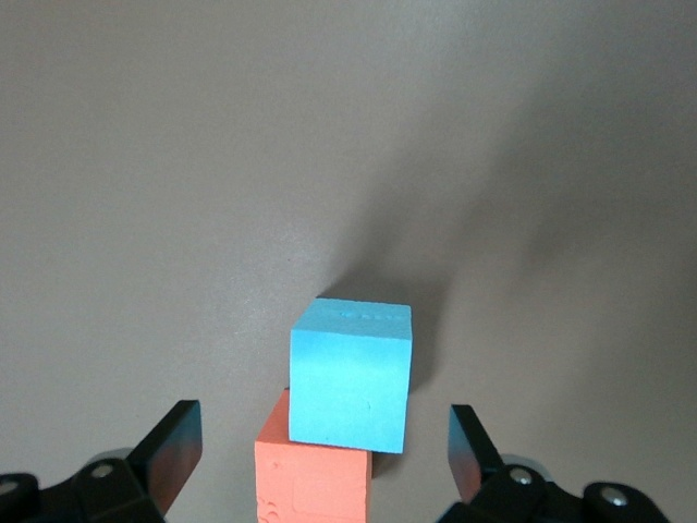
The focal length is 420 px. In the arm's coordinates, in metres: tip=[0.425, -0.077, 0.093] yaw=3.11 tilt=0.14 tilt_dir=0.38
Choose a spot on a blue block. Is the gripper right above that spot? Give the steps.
Blue block: pixel (350, 345)
Where the gripper would land: (342, 379)
Gap right in the picture ≈ 0.004 m
Gap up in the picture ≈ 0.017 m
Picture right, in the arm's axes = (cos(yaw), sin(yaw)) = (cos(3.11), sin(3.11)) = (-1.000, 0.032)
Picture up, in the arm's axes = (-sin(yaw), cos(yaw)) = (-0.032, -1.000)
Move = gap right × picture right + gap up × picture up = 0.004 × (-1.000, 0.032) + 0.017 × (-0.032, -1.000) = (-0.005, -0.017) m
Target = tip + move = (0.425, -0.077) + (-0.005, -0.017) = (0.420, -0.094) m
Distance to move = √((-0.005)² + (-0.017)²) = 0.018 m
Lined up (within 0.02 m)? 0.018 < 0.02, so yes
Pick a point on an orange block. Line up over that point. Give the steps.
Orange block: pixel (308, 484)
Where the gripper would land: (342, 379)
Gap right in the picture ≈ -0.019 m
Gap up in the picture ≈ -0.061 m
Picture right, in the arm's axes = (cos(yaw), sin(yaw)) = (cos(3.11), sin(3.11)) = (-1.000, 0.032)
Picture up, in the arm's axes = (-sin(yaw), cos(yaw)) = (-0.032, -1.000)
Move = gap right × picture right + gap up × picture up = -0.019 × (-1.000, 0.032) + (-0.061) × (-0.032, -1.000) = (0.021, 0.060) m
Target = tip + move = (0.425, -0.077) + (0.021, 0.060) = (0.446, -0.017) m
Distance to move = √(0.021² + 0.060²) = 0.064 m
Lined up to begin with (within 0.02 m)? 0.064 ≥ 0.02, so no
